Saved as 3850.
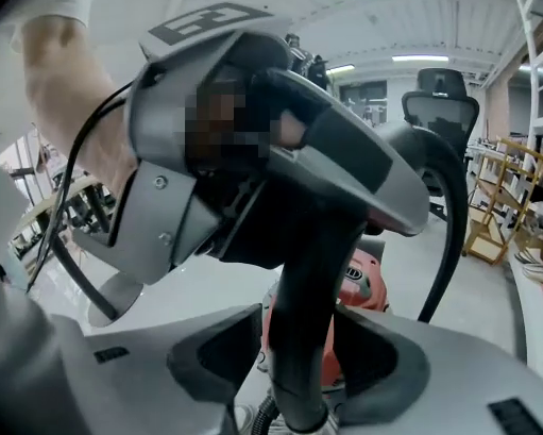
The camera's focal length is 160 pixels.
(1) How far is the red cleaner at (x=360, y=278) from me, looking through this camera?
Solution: 0.252m
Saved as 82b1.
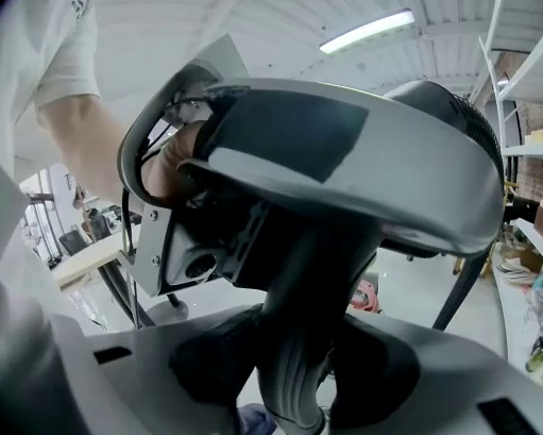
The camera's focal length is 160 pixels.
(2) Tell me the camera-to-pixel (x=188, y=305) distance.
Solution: 1.230m
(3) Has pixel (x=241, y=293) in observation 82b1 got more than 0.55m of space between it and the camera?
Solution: Yes
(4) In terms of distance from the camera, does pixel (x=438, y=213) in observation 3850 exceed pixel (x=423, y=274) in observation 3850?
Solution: Yes
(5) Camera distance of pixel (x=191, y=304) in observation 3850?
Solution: 0.767m
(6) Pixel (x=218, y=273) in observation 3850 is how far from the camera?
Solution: 0.954m
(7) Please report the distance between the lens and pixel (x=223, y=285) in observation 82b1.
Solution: 1.440m
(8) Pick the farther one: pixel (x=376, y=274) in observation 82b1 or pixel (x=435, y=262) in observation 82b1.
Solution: Pixel (x=435, y=262) in observation 82b1
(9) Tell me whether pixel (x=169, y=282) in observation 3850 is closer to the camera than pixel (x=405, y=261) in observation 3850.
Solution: No
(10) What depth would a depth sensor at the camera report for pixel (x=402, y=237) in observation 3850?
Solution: 0.930m
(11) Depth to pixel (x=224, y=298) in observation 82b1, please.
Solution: 1.269m
